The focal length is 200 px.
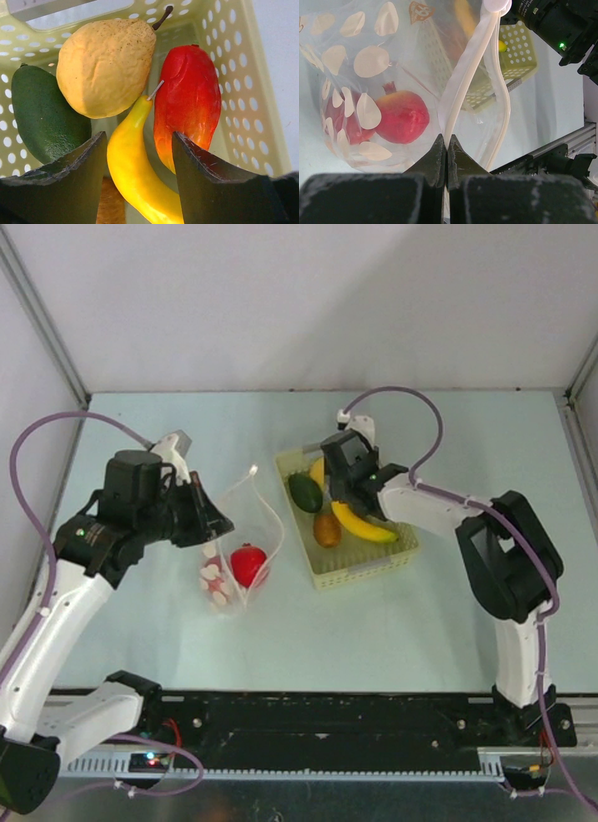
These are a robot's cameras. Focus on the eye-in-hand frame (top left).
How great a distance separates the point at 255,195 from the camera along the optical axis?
4.8cm

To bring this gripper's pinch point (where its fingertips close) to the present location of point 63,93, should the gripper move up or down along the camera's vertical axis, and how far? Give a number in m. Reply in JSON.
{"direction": "up", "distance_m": 0.032}

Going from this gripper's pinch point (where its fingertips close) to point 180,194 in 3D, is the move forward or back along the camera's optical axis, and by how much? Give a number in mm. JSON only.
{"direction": "back", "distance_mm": 33}

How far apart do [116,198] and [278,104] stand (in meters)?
0.18

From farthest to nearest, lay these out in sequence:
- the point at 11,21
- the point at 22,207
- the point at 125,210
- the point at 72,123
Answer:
the point at 125,210
the point at 72,123
the point at 11,21
the point at 22,207

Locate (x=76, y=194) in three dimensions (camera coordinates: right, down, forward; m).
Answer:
(-0.028, 0.032, 0.076)

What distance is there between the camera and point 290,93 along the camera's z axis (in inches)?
7.95

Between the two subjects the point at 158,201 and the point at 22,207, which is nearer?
the point at 22,207

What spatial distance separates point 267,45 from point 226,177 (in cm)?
18.2

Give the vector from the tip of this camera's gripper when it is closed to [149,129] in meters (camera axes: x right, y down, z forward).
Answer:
(0.007, -0.001, 0.046)

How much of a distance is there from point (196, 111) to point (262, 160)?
0.193 ft

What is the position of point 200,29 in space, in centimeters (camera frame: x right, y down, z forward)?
(4.8, -7.9, 19.4)

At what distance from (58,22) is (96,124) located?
99 millimetres

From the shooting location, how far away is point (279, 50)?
0.20m

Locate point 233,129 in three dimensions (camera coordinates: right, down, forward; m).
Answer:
(0.074, 0.016, 0.181)

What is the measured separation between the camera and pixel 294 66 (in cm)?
20.1

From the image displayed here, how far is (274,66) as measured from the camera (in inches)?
7.93

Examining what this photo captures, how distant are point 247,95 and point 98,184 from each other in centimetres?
11.9

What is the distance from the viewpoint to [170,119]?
15.0cm

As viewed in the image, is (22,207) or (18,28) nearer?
(22,207)

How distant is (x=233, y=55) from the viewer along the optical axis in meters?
0.15

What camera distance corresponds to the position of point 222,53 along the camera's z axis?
0.17 metres

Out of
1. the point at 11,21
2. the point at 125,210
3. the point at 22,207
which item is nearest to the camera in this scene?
the point at 22,207

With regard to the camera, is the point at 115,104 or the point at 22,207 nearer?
the point at 22,207

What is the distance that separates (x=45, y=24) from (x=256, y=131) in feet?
0.57

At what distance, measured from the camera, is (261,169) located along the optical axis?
0.15 m

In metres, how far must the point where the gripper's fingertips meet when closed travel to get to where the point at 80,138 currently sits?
0.05
